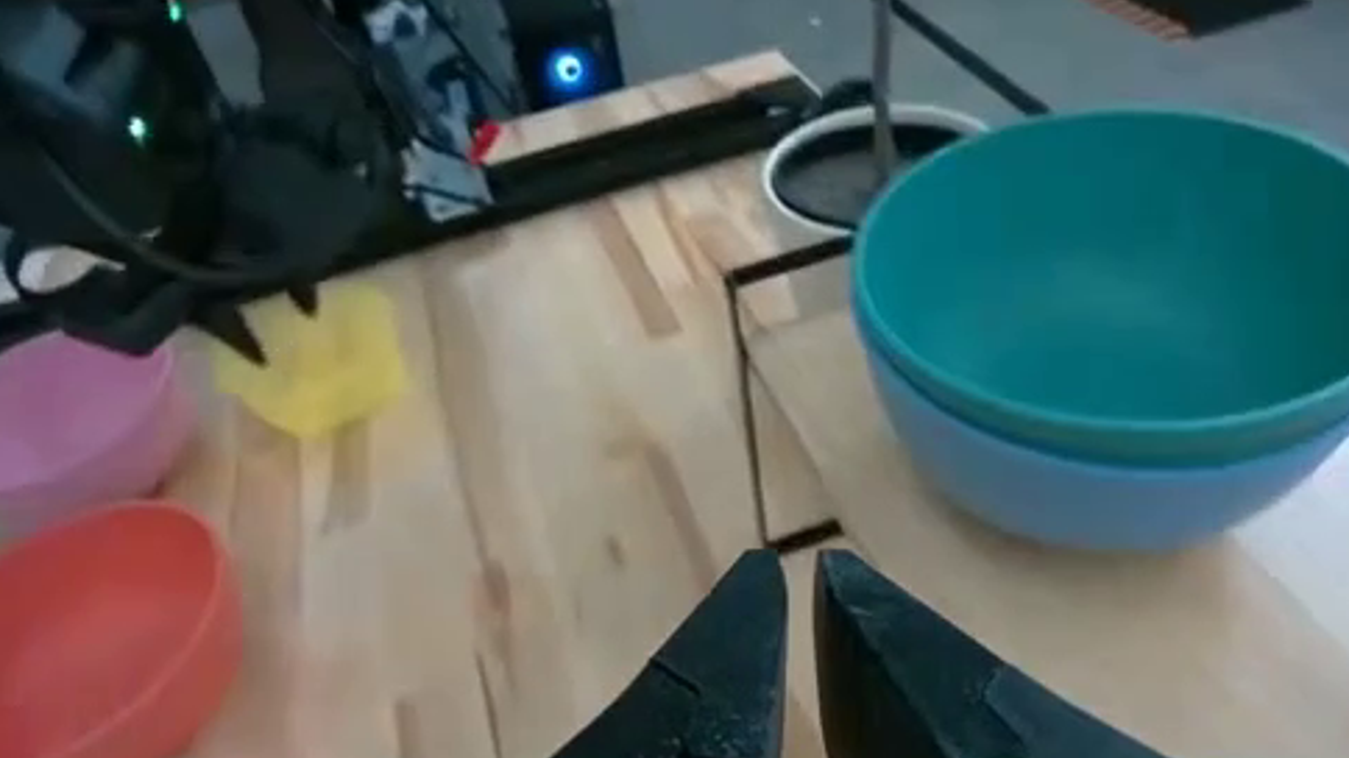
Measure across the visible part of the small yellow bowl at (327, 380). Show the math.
Actual size ≈ 12.0 cm
Edge pixels: (219, 381), (399, 345)
Apparent size = √((399 − 219)² + (381 − 345)²) = 184 px
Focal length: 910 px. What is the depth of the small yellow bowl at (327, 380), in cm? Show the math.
Distance from the camera = focal length × actual size ÷ apparent size = 910 × 12.0 ÷ 184 = 59.3 cm
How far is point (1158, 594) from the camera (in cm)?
27.3
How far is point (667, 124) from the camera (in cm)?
81.8
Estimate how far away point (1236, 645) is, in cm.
25.9
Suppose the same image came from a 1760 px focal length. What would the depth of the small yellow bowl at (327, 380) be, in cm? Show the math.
Distance from the camera = focal length × actual size ÷ apparent size = 1760 × 12.0 ÷ 184 = 114.8 cm
